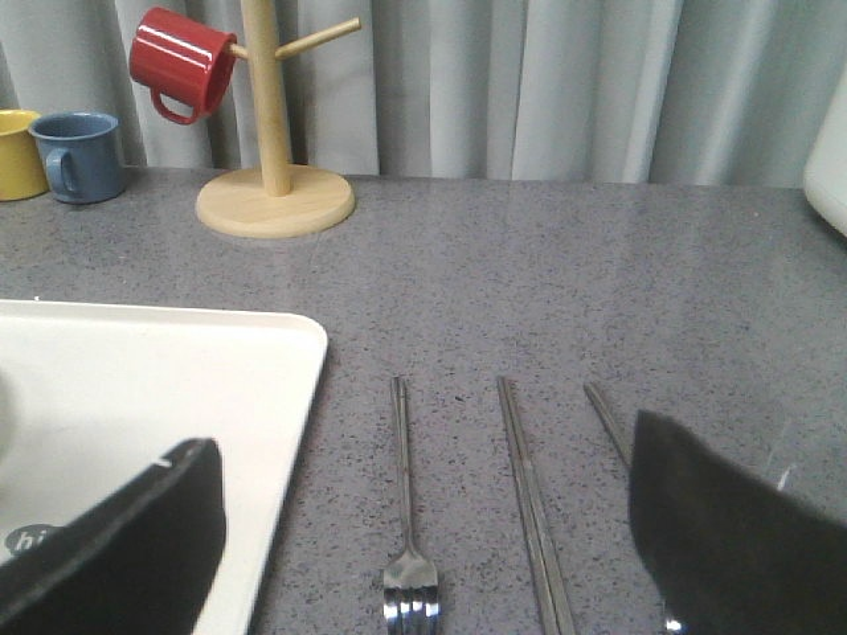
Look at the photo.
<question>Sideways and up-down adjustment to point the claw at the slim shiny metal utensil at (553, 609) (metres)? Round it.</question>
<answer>right 0.06 metres; down 0.16 metres</answer>
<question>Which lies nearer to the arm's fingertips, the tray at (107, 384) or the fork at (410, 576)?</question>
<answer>the fork</answer>
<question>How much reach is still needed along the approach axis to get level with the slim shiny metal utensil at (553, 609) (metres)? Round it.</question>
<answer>~0.13 metres</answer>
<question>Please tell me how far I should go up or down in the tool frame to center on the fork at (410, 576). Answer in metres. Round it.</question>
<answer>down 0.15 metres</answer>
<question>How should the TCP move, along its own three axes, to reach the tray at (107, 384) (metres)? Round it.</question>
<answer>left 0.20 metres; down 0.12 metres; forward 0.26 metres</answer>
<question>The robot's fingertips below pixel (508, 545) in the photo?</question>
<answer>no</answer>
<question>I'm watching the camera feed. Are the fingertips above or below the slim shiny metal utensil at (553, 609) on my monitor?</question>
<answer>above</answer>
